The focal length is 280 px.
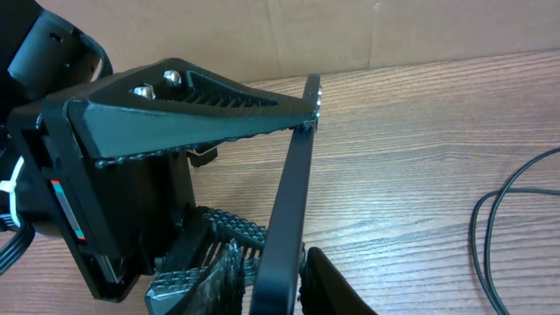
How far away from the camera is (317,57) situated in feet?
1.500

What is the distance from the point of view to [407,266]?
33.5 centimetres

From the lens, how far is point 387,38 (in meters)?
0.421

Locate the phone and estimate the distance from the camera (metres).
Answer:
(293,192), 0.084 metres

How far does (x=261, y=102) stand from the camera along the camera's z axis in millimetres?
117

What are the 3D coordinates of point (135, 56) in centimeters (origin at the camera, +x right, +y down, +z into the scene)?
(-23.4, -16.4, 46.3)

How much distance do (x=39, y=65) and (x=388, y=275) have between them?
1.218ft

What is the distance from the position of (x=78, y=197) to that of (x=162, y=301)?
66mm

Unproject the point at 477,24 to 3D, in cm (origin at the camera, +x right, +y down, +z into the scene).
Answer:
(28.4, -18.6, 39.9)

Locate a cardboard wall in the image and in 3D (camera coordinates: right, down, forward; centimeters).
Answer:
(350, 36), at (10.8, -17.8, 42.1)

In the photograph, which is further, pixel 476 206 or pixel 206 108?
pixel 476 206

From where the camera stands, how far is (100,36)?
429mm

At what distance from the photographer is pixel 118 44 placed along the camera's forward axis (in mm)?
441

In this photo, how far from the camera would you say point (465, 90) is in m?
0.424

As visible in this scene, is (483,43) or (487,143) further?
(483,43)

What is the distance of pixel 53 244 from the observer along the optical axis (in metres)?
0.443

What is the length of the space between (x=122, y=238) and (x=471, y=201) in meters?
0.388

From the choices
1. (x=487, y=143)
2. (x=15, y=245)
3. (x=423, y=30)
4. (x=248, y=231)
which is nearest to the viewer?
(x=15, y=245)
